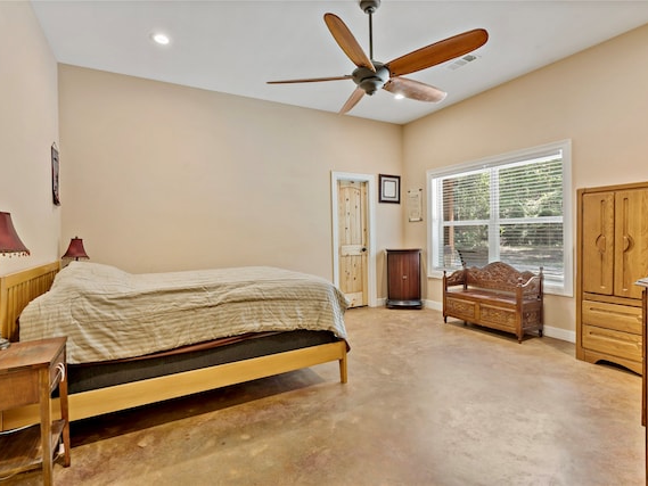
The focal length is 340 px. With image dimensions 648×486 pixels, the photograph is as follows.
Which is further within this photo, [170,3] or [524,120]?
[524,120]

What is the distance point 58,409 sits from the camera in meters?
1.81

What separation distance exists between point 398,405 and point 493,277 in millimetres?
2551

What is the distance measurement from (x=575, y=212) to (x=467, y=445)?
287 cm

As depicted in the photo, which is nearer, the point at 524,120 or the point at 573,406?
the point at 573,406

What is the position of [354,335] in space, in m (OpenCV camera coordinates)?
(0.36, 1.08, 4.01)

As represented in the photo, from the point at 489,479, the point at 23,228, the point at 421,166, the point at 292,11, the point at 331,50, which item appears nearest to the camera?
the point at 489,479

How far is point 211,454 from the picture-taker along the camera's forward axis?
186 cm

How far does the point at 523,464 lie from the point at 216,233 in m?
3.64

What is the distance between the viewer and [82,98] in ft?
11.6

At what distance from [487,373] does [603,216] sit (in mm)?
1689

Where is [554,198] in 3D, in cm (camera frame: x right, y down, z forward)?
(256, -50, 384)

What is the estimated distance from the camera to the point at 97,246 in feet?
11.9

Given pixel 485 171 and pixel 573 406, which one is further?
pixel 485 171

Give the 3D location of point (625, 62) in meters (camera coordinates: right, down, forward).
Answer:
(2.77, -1.66, 3.17)

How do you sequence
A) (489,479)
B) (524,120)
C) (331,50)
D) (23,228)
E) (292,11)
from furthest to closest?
(524,120) → (331,50) → (292,11) → (23,228) → (489,479)

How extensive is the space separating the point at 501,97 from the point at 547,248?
75.5 inches

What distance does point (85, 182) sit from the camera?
11.7 feet

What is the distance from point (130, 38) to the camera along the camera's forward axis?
306 centimetres

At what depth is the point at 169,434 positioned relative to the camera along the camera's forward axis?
2.06 meters

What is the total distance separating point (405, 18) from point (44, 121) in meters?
3.20

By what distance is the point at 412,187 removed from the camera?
18.3ft

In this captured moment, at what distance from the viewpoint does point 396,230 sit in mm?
5716
